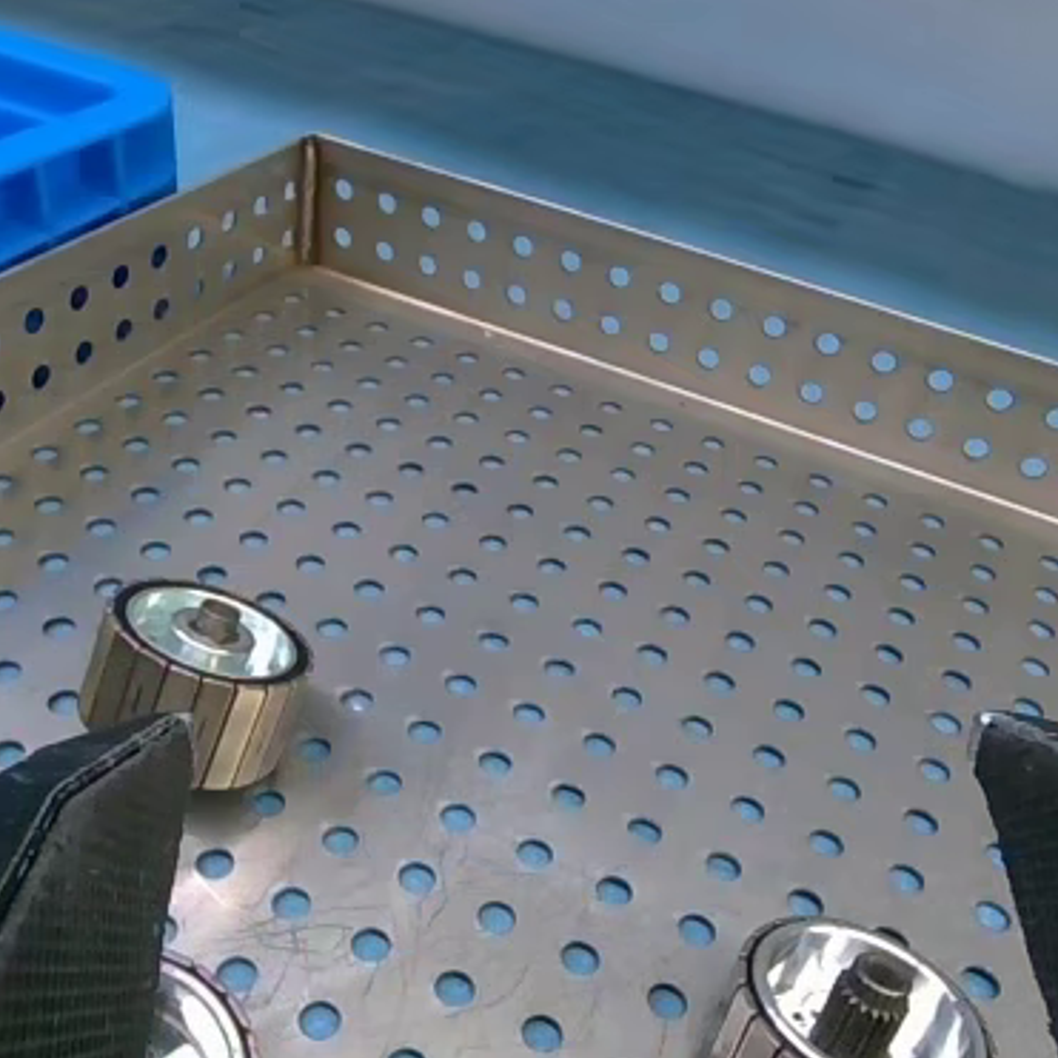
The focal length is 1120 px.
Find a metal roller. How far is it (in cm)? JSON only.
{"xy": [186, 645], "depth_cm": 18.5}
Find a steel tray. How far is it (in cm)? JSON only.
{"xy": [660, 546], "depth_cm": 27.0}
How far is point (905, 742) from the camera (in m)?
0.230
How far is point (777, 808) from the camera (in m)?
0.213
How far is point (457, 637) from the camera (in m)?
0.239
